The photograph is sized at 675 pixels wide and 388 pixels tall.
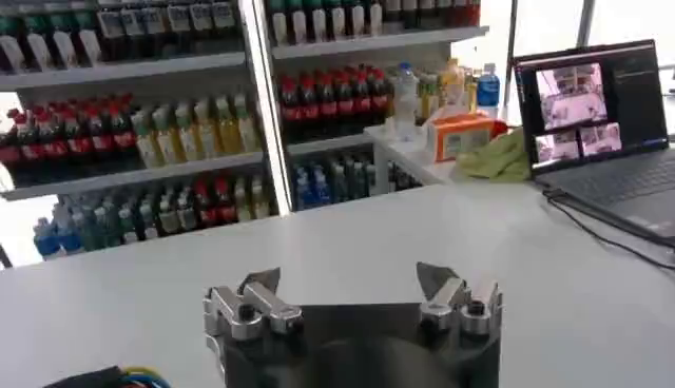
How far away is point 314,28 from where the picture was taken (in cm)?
128.3

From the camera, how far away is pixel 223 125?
1300 millimetres

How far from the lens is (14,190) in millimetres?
1190

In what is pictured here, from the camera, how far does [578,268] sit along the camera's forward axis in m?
0.448

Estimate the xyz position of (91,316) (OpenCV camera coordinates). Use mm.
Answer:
(-322, 150, 444)

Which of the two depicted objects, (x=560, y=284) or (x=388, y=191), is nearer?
(x=560, y=284)

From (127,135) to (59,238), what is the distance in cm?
46.5

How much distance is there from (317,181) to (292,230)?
844mm

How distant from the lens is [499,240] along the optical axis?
521mm

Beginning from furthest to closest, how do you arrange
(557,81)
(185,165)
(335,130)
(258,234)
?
(335,130) > (185,165) > (557,81) > (258,234)

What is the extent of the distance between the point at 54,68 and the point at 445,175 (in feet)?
4.235

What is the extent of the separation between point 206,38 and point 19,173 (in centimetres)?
80.2

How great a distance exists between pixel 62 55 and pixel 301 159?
2.986 feet

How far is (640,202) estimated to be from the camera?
22.05 inches

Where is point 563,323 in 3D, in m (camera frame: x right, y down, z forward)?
(0.237, 0.131, 0.369)

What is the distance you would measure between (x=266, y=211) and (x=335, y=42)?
2.312ft

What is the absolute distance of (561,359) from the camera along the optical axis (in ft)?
1.079

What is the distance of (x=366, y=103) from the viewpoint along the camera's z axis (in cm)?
139.0

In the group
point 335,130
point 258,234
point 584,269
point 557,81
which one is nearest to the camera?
point 584,269

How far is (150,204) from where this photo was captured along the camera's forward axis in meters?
1.368

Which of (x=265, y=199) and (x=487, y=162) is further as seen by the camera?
(x=265, y=199)

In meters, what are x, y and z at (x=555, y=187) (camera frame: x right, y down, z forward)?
(0.396, -0.024, 0.641)

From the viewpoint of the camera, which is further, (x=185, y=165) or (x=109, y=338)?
(x=185, y=165)
